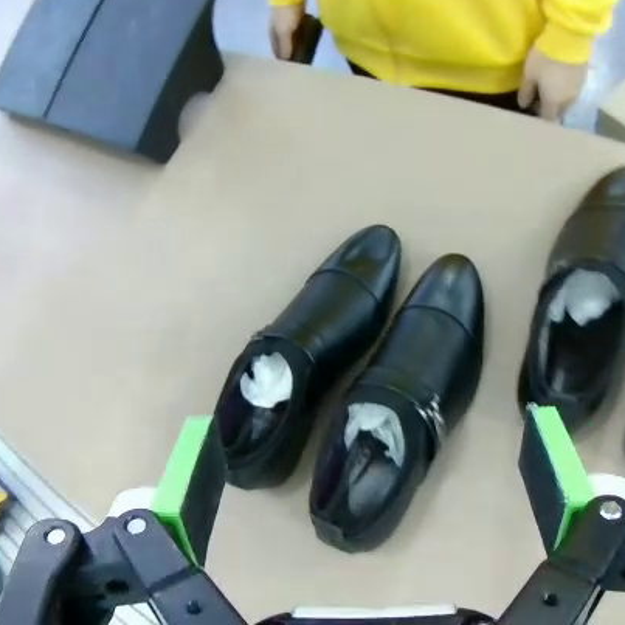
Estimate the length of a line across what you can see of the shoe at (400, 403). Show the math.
Actual size ≈ 8.1 cm
Edges: (357, 377), (448, 432)
Size in pixels = √((448 - 357)² + (432 - 377)²) = 106 px
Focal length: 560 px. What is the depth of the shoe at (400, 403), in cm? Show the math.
Depth = focal length · actual size / size in pixels = 560 · 8.1 / 106 = 42.8 cm
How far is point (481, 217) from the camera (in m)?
0.55
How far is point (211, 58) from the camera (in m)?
0.68
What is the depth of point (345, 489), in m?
0.40
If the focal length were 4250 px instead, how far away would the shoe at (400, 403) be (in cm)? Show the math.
Depth = focal length · actual size / size in pixels = 4250 · 8.1 / 106 = 324.8 cm
